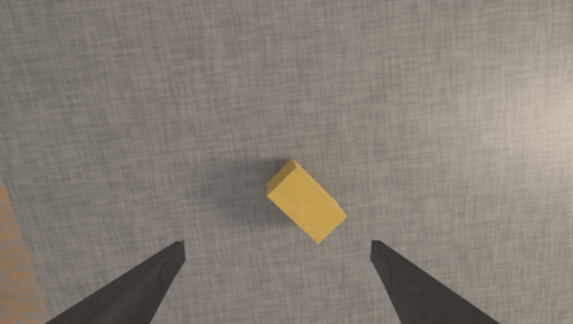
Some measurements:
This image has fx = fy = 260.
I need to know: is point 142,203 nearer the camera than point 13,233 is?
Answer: yes
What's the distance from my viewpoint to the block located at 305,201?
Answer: Around 0.268 m.
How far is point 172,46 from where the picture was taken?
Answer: I'd say 0.282 m.
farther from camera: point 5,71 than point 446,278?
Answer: no
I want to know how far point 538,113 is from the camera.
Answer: Point 538,113 sits about 0.322 m away.
